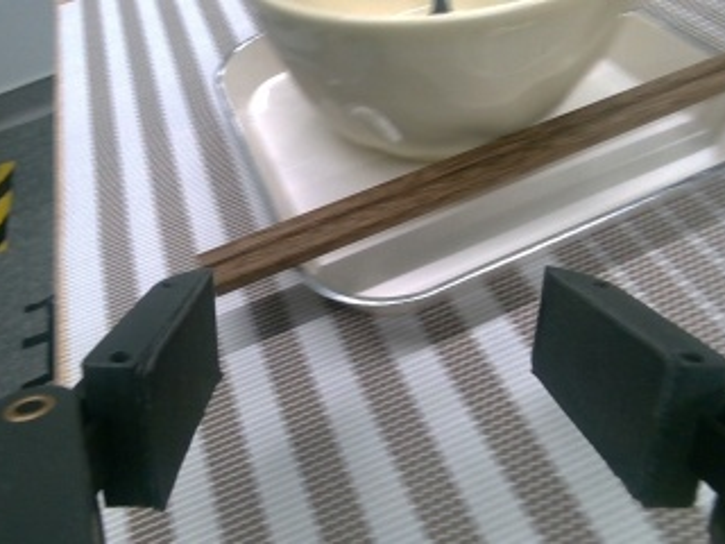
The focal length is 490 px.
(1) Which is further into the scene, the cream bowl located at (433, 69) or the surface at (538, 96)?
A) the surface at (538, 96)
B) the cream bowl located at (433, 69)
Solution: A
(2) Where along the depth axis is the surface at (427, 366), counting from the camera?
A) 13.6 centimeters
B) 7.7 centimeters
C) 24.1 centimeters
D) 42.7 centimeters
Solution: A
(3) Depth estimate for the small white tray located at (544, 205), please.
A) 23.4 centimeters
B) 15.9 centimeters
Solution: B
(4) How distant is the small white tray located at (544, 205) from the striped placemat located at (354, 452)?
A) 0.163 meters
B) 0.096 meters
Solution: B
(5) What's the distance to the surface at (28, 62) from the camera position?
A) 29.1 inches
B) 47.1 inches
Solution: B
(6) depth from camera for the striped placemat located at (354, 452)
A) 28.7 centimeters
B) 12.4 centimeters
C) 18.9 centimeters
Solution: B
